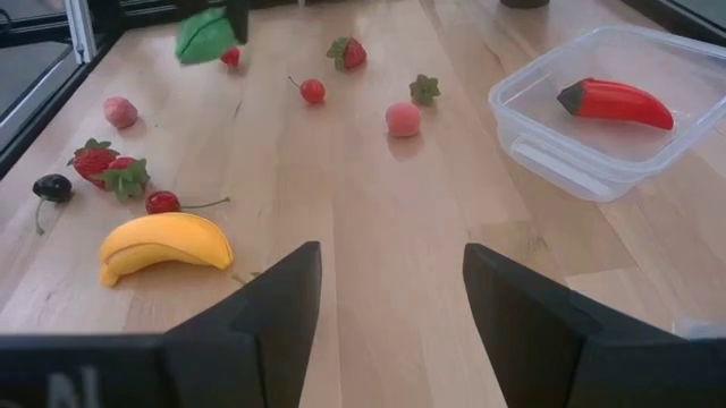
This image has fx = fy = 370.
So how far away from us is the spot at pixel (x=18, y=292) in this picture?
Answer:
26.4 centimetres.
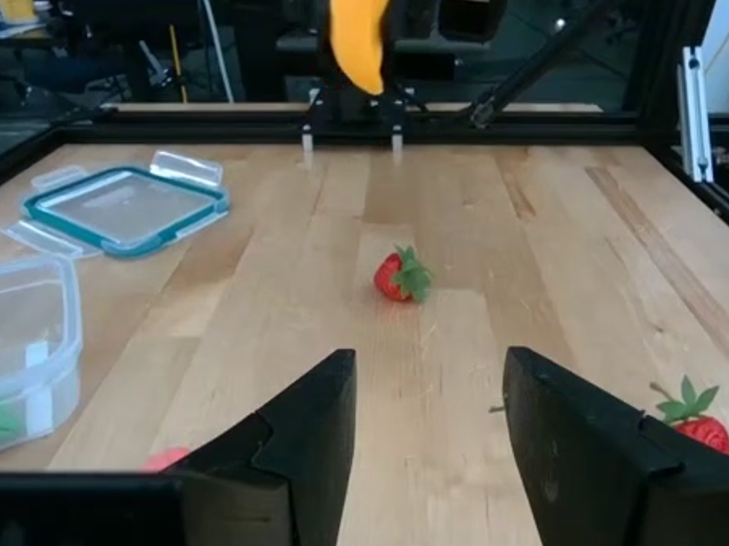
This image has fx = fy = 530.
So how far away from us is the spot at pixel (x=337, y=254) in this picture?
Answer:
42.8 centimetres.
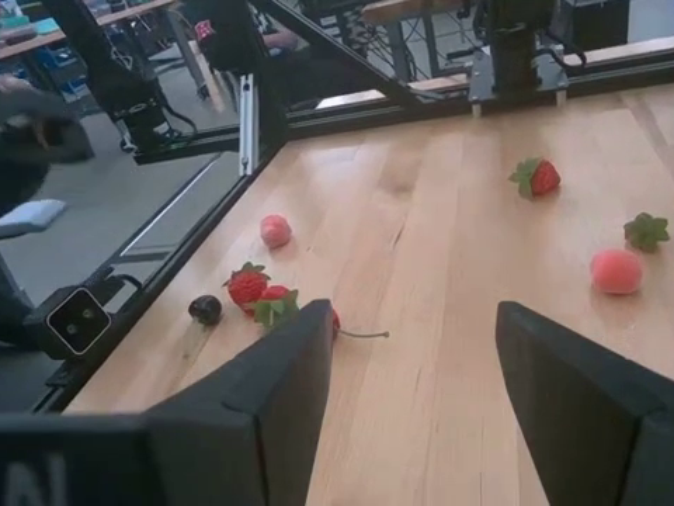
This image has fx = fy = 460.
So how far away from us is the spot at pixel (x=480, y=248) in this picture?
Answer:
37.4 centimetres.
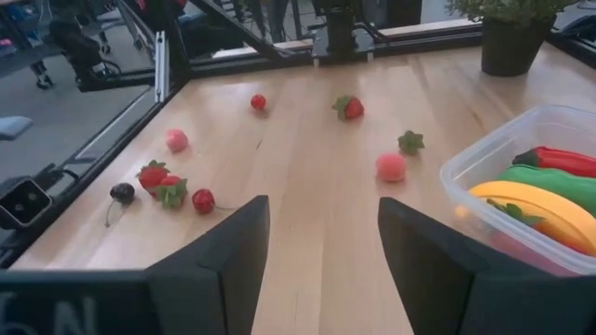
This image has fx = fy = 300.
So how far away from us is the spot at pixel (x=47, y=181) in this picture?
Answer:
38.0 centimetres.
